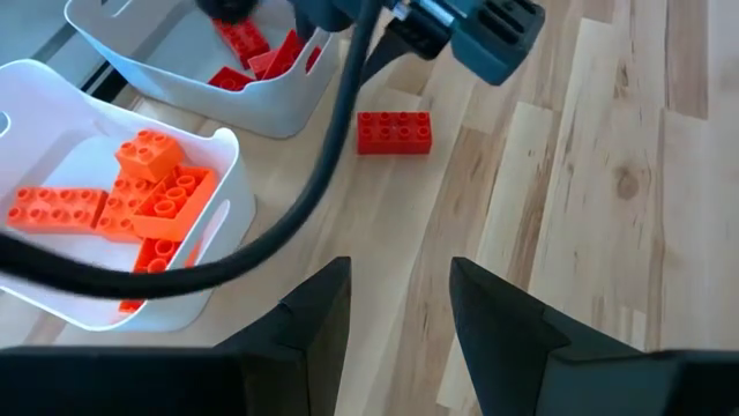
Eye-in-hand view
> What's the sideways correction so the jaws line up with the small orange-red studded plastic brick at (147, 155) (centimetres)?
Close to 17.3 centimetres left.
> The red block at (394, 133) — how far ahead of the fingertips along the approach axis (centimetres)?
Approx. 22.5 centimetres.
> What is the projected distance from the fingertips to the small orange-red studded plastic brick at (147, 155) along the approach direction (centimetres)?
16.8 centimetres or so.
